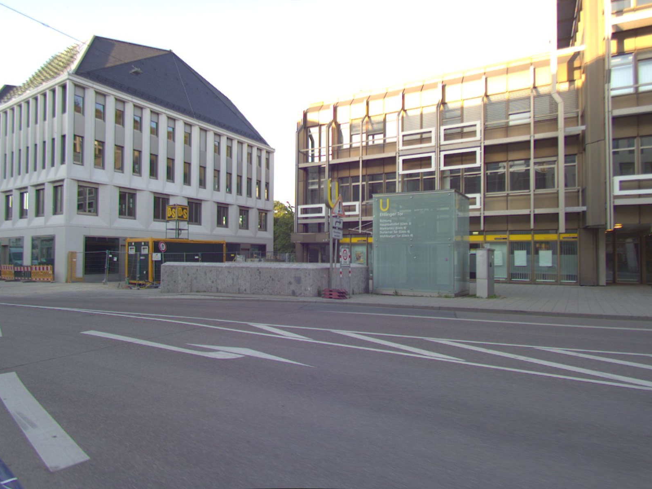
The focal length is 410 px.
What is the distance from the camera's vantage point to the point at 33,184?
27244 millimetres

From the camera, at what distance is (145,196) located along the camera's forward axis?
2990 cm

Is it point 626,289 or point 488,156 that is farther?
point 488,156

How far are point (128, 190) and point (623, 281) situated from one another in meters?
33.0

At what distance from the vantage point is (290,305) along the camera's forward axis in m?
12.5

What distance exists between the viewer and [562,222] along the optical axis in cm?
2165

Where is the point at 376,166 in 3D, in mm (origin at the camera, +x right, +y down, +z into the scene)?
(3442, -5224, 28156)

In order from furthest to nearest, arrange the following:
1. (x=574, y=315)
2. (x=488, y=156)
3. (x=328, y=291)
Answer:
(x=488, y=156) → (x=328, y=291) → (x=574, y=315)

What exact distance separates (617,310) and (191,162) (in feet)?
101

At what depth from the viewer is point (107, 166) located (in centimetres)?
2744

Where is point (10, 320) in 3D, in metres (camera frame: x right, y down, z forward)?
(-7.35, 1.73, 8.99)

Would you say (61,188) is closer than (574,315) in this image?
No

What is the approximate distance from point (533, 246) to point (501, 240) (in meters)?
1.67

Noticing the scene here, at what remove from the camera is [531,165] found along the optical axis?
23.1 meters

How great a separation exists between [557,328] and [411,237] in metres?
8.12

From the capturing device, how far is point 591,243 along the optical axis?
22.7 meters

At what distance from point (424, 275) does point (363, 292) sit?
2638 mm

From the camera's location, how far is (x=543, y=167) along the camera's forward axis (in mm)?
23881

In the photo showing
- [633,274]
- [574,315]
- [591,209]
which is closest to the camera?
[574,315]

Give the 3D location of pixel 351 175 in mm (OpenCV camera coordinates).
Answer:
(1782, -4698, 28861)

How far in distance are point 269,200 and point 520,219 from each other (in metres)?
25.9

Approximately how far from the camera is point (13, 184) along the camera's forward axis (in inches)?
1138

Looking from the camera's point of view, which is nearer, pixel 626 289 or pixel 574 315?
pixel 574 315
